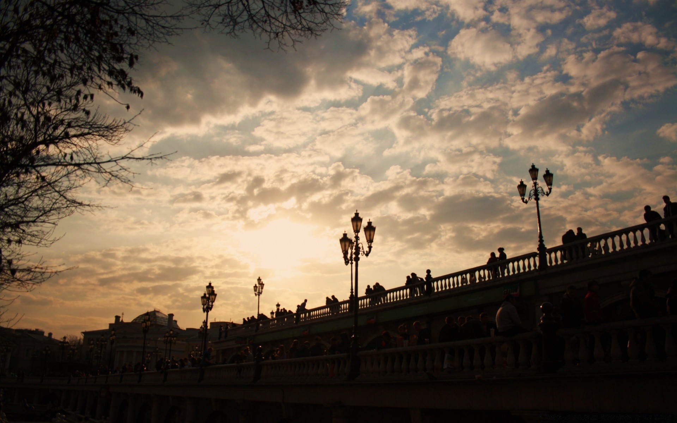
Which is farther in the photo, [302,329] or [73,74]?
[302,329]

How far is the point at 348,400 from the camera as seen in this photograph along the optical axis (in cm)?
1450

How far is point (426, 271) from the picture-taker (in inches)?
977

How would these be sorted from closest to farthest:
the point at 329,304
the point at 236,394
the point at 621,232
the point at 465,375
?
the point at 465,375 → the point at 621,232 → the point at 236,394 → the point at 329,304

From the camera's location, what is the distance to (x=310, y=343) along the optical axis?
33.4 meters

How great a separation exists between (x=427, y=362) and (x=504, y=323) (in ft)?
7.83

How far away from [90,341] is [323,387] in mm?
59583

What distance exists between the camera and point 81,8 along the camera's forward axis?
8.94m

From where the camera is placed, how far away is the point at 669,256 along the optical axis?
632 inches

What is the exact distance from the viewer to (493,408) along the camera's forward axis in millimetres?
10234

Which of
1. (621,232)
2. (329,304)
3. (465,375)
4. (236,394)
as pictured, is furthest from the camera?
(329,304)

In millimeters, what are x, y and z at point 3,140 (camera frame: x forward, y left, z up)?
(10148, 6580, 1388)

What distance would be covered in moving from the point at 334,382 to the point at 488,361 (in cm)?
592

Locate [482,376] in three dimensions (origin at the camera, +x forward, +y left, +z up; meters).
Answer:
(10.40, -2.89, -3.32)

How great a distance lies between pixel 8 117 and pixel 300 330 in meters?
26.7

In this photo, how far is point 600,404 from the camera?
27.7 ft

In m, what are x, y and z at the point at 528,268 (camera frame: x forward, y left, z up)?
(20.25, -7.44, -2.22)

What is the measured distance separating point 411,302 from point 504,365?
1470 cm

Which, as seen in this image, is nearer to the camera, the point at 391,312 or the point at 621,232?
the point at 621,232

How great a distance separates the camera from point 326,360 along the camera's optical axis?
16.1 meters

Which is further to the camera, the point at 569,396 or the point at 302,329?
the point at 302,329

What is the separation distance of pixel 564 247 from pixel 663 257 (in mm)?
3554

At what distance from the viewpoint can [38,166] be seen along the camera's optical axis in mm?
9781
